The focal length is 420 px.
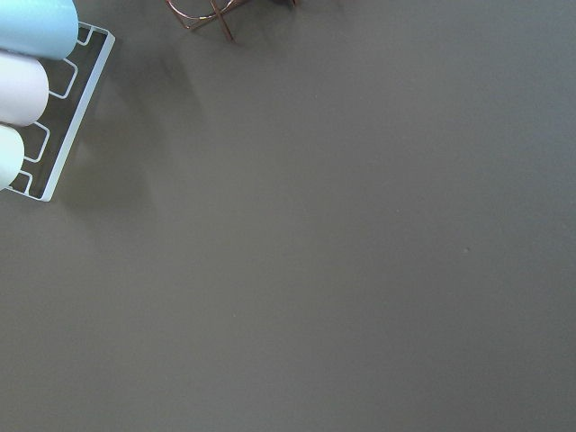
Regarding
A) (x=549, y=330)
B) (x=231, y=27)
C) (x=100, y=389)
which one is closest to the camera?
(x=549, y=330)

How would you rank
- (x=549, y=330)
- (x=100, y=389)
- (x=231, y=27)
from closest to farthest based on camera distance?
1. (x=549, y=330)
2. (x=100, y=389)
3. (x=231, y=27)

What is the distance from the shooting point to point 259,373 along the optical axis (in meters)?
0.46

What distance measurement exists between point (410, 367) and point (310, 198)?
0.682 ft

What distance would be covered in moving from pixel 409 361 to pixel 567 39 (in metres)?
0.39

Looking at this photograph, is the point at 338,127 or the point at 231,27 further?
the point at 231,27

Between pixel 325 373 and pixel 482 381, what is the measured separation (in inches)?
6.26

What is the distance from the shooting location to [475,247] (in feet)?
1.44

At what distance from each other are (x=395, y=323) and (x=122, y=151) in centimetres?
37.7

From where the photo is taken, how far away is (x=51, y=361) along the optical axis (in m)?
0.49

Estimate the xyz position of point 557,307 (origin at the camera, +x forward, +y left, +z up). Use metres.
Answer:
(0.420, -0.271, -0.090)

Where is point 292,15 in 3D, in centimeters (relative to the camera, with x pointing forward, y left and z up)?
(50.3, -0.4, 24.4)

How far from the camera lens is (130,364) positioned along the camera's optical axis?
1.570ft

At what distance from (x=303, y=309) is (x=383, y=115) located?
23.4cm

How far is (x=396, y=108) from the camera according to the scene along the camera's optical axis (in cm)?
47.0

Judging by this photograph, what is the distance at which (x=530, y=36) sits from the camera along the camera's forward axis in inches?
18.02

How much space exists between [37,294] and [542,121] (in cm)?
61.0

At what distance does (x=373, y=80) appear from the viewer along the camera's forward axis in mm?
478

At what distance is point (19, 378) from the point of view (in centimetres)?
49.7

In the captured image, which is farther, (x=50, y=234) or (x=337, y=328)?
(x=50, y=234)

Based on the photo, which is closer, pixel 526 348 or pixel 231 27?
pixel 526 348

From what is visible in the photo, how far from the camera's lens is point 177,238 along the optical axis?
0.49 metres

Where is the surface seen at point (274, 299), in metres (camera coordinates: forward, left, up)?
(0.464, 0.016, -0.090)
